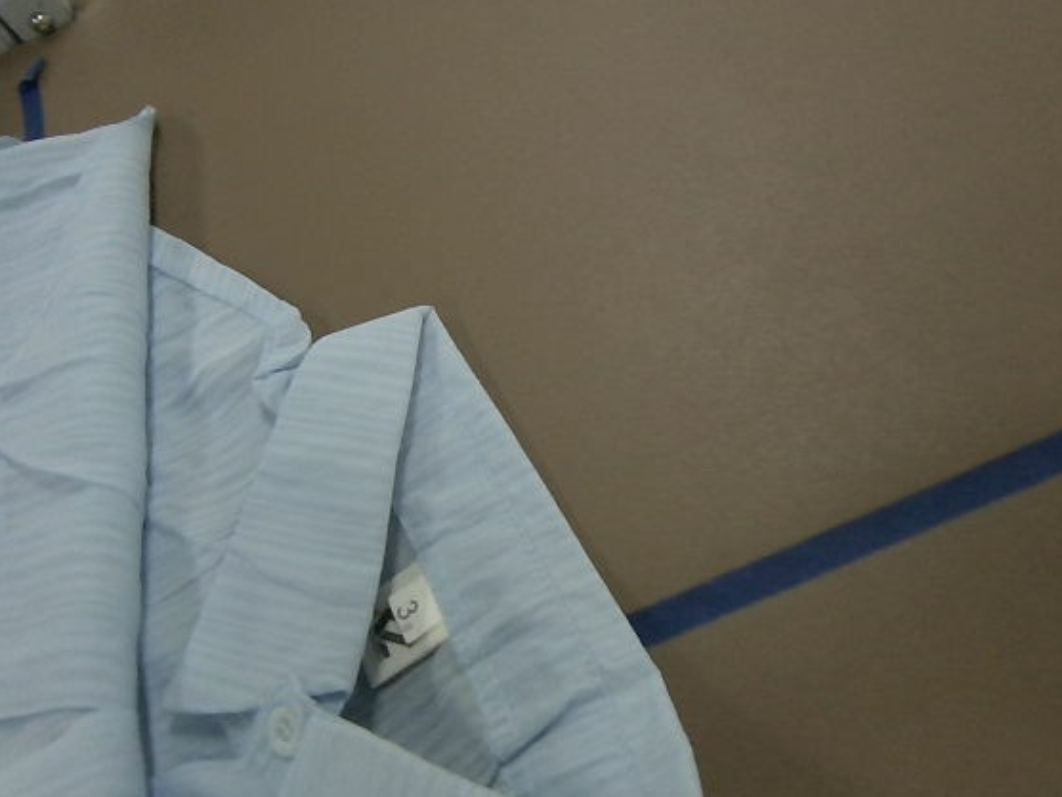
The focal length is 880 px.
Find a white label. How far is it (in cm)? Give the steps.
Position in the image: (409, 627)
Endpoints: (378, 597), (418, 662)
Size in the image = √((418 - 378)² + (662 - 597)²) = 76 px
Actual size ≈ 2.1 cm
Depth = focal length × actual size / size in the image = 880 × 2.1 / 76 = 24.3 cm
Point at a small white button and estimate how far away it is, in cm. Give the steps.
Position in the image: (283, 723)
Endpoints: (279, 756), (287, 707)
Size in the image = √((287 - 279)² + (756 - 707)²) = 50 px
Actual size ≈ 1.2 cm
Depth = focal length × actual size / size in the image = 880 × 1.2 / 50 = 21.1 cm
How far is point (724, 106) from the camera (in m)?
0.29
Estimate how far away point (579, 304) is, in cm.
27.3
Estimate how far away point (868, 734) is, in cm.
19.7
